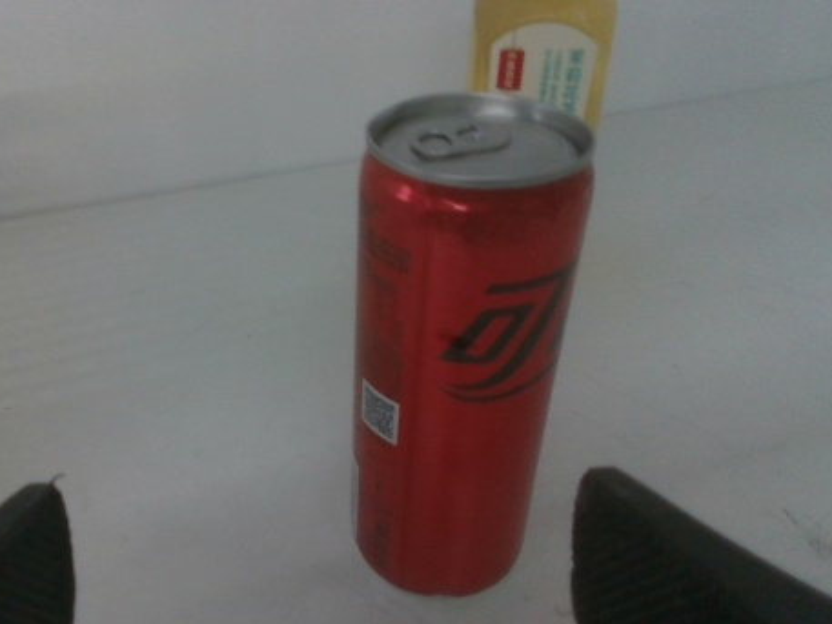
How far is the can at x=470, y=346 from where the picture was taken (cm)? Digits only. 19.7
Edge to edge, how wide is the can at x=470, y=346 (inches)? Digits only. 2.1
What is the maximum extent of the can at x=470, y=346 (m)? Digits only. 0.149
